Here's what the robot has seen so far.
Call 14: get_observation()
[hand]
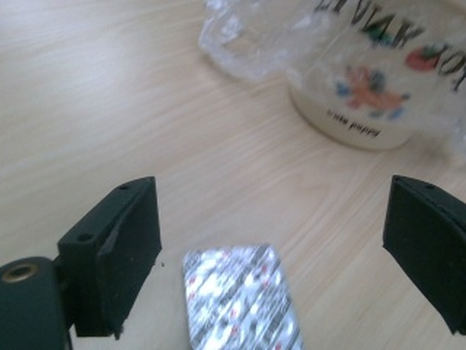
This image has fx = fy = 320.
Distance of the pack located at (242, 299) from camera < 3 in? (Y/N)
N

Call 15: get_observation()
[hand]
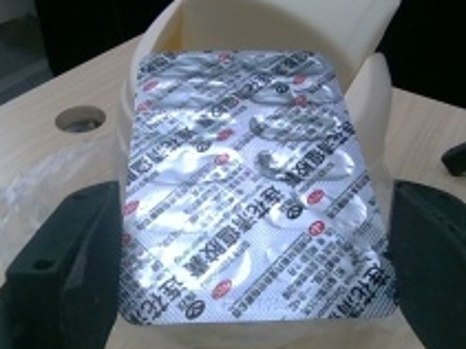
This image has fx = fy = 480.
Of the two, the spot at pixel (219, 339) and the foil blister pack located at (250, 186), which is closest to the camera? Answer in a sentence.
Between the spot at pixel (219, 339) and the foil blister pack located at (250, 186), the lens is nearest to the foil blister pack located at (250, 186).

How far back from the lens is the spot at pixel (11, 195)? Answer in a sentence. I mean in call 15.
The spot at pixel (11, 195) sits 12.5 in from the camera.

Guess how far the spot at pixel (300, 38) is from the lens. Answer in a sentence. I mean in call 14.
The range from the camera to the spot at pixel (300, 38) is 8.8 in.

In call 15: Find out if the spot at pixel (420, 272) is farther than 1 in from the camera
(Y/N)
Y

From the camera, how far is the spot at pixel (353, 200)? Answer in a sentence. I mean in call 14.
Relative to the camera, the spot at pixel (353, 200) sits at a depth of 9.5 in.

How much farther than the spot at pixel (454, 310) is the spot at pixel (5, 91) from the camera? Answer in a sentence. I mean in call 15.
Taking the spot at pixel (454, 310) as the reference, the spot at pixel (5, 91) is farther away by 67.3 in.

